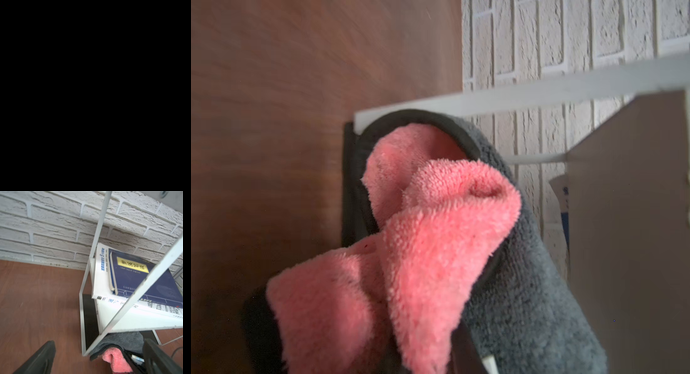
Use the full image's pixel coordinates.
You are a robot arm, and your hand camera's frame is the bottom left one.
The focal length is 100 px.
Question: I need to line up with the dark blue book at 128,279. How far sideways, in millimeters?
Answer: Estimate: 63 mm to the right.

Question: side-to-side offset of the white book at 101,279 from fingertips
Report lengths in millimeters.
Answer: That's 4 mm to the right.

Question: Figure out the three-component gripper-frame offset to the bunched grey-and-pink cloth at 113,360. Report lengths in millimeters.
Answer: 32 mm to the right, 165 mm down and 74 mm forward from the fingertips.

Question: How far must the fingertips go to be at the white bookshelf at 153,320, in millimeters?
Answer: I estimate 164 mm.

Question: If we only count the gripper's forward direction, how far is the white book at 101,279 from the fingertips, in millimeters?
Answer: Still 144 mm.

